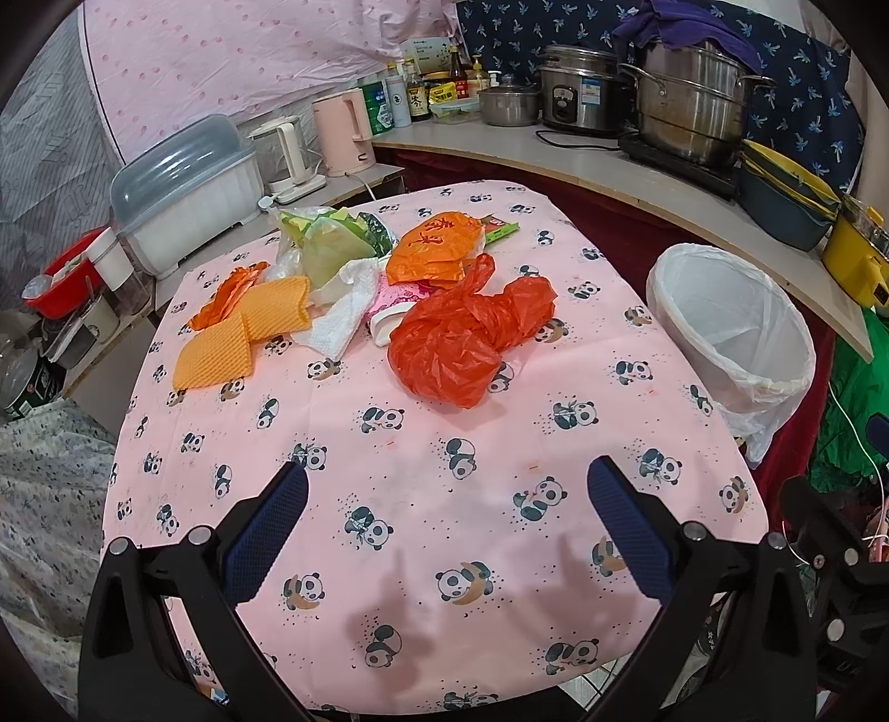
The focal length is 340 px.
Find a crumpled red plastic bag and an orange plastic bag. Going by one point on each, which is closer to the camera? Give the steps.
Crumpled red plastic bag: pixel (462, 339), depth ≈ 22.2 cm
Orange plastic bag: pixel (436, 250), depth ≈ 31.9 cm
Depths: 22.2 < 31.9
Closer to the camera: crumpled red plastic bag
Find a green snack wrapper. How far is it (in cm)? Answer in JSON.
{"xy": [500, 231], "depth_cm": 41.4}
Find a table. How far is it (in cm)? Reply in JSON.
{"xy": [423, 534], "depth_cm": 21.2}
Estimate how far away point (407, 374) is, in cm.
25.6
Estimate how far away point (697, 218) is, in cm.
39.6
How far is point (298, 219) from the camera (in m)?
0.30
